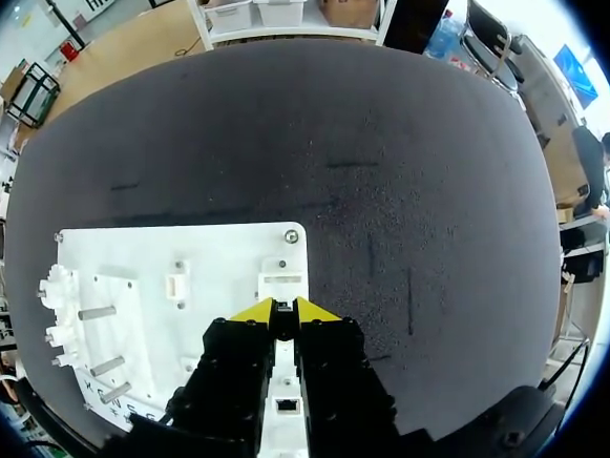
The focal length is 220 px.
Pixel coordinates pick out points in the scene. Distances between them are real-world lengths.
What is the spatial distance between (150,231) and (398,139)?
0.231m

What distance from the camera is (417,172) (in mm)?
177

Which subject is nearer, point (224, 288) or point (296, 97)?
point (224, 288)

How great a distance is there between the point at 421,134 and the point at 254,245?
186 mm

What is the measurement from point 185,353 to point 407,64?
385 mm

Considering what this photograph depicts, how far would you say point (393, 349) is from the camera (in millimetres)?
154

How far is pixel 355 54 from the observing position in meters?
0.198

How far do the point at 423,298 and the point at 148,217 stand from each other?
0.246 metres

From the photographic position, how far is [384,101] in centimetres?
18.7

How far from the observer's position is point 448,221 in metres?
0.172

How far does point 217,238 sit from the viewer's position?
0.152m

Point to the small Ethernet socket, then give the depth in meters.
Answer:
[287,403], 0.120 meters

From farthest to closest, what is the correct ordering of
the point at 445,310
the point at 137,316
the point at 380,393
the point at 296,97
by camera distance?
1. the point at 296,97
2. the point at 445,310
3. the point at 137,316
4. the point at 380,393

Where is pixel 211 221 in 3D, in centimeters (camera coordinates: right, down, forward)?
(-7.2, -0.6, 16.2)

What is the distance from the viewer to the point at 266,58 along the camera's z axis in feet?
0.625

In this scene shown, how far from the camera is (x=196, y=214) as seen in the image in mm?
162

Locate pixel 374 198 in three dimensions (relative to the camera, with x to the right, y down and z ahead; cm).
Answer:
(5.6, -2.4, 17.1)

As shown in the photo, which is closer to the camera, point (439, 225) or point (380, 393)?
point (380, 393)
